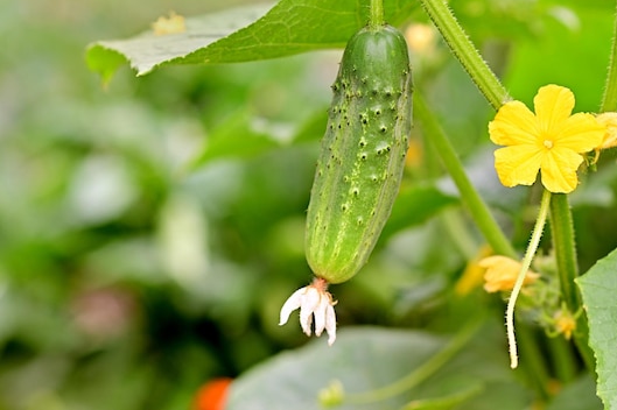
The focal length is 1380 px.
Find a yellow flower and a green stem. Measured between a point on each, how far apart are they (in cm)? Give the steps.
Yellow flower: at (544, 140), depth ~ 47.5 cm
Green stem: at (569, 269), depth ~ 52.0 cm
Difference in the image plane ~ 5.0 cm
Depth difference = 52.0 - 47.5 = 4.5 cm
Distance = sqrt(difference in the image plane**2 + depth difference**2) = sqrt(5.0**2 + 4.5**2) = 6.7 cm
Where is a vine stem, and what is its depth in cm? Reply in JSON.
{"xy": [524, 273], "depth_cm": 48.6}
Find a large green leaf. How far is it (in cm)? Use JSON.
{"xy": [282, 20], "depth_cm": 52.3}
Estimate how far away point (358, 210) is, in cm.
49.1
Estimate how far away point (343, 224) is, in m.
0.490
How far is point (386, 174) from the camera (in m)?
0.493
